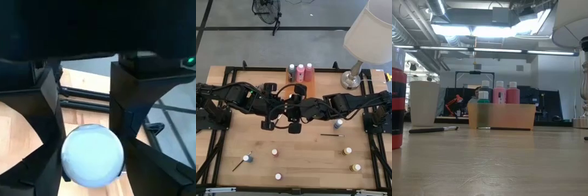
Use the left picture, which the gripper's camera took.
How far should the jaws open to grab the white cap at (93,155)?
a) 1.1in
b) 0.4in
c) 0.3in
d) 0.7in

a

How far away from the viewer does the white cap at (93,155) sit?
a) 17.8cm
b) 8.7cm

b

